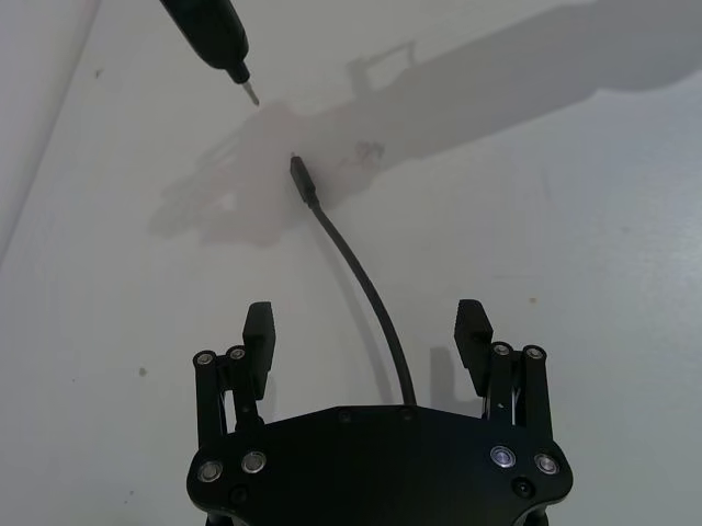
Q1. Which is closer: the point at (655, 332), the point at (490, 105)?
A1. point at (655, 332)

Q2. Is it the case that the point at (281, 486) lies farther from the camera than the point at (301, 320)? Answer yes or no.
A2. No

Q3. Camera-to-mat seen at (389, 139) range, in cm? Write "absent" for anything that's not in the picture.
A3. absent

